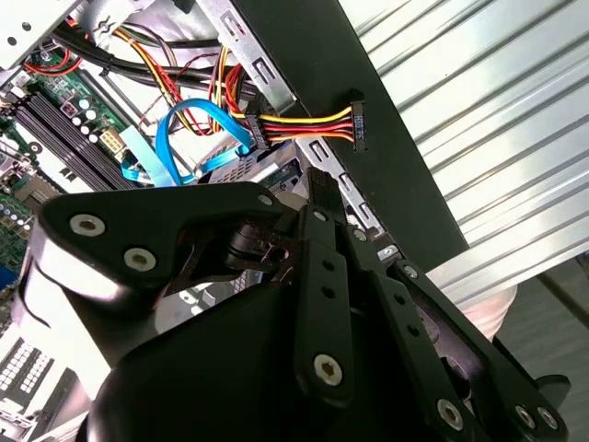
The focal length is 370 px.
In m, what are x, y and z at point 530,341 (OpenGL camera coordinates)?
(1.052, -0.541, -1.597)

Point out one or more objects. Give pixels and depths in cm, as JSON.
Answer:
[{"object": "power connector", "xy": [357, 122], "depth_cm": 15.8}]

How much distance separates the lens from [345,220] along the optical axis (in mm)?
137

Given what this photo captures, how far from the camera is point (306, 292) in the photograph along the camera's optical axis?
80 mm

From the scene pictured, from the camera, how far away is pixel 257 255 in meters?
0.112

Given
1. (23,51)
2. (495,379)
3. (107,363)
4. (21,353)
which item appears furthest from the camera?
(21,353)

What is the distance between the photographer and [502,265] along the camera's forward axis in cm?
45.7

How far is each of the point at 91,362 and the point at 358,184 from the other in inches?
5.98

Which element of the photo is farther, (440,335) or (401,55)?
(401,55)

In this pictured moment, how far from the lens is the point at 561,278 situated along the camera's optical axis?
1.263m

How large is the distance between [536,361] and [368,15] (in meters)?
1.920

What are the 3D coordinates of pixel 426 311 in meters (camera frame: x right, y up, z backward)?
(0.041, -0.029, -0.113)

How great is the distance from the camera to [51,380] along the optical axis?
15.59 inches

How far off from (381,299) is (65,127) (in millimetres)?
331

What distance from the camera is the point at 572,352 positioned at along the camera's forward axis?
1.650 metres

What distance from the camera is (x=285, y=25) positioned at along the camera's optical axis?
0.153 m

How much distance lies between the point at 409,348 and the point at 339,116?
112 mm

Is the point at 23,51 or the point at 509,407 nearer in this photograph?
the point at 509,407
